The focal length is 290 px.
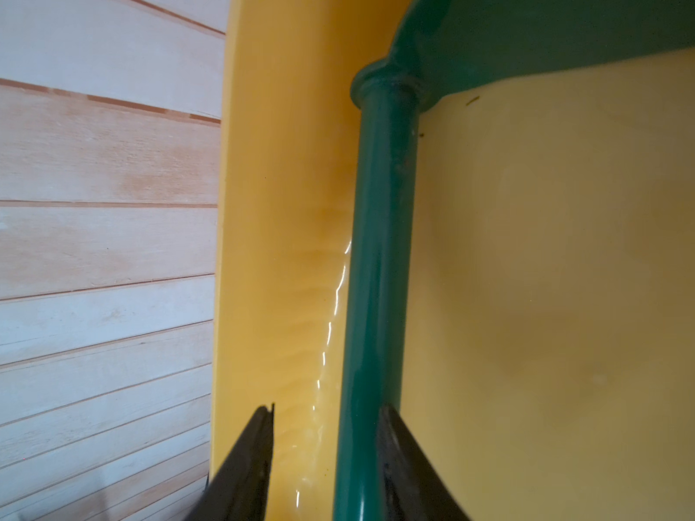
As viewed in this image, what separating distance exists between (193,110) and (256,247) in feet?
0.423

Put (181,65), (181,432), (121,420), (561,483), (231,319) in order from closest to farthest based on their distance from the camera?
1. (561,483)
2. (231,319)
3. (181,65)
4. (121,420)
5. (181,432)

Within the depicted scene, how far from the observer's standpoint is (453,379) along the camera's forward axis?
0.128m

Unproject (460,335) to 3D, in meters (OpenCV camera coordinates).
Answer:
(0.046, 0.029, 0.123)

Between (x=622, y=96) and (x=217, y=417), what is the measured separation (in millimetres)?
209

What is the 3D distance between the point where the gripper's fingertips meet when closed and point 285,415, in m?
0.113

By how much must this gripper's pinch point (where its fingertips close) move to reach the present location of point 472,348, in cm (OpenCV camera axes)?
(5.6, -1.7, 2.5)

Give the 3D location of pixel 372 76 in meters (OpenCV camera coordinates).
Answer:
(0.008, -0.058, 0.098)

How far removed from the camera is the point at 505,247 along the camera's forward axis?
10.6cm

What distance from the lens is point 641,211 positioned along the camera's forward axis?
3.22 inches

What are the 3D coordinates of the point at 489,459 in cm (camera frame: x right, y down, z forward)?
(5.6, 7.4, 12.1)

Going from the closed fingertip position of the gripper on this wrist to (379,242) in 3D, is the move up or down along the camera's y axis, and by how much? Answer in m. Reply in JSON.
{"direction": "up", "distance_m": 0.055}

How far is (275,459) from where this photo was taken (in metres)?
0.207

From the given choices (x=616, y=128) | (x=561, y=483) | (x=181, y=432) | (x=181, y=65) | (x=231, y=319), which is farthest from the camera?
(x=181, y=432)

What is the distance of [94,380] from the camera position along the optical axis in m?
0.278

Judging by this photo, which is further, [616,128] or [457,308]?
[457,308]

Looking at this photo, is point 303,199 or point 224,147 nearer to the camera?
point 224,147

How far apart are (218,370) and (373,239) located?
113 millimetres

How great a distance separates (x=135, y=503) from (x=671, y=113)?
713 mm

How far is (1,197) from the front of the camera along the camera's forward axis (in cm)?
16.1

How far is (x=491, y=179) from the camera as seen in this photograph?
107 millimetres

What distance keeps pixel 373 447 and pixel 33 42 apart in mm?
237

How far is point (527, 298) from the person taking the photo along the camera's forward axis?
0.341 ft

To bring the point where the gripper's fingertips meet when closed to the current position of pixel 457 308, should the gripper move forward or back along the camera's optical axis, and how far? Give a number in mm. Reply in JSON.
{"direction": "forward", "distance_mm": 27}

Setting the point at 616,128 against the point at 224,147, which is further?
the point at 224,147

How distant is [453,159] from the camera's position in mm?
116

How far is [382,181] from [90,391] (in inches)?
14.36
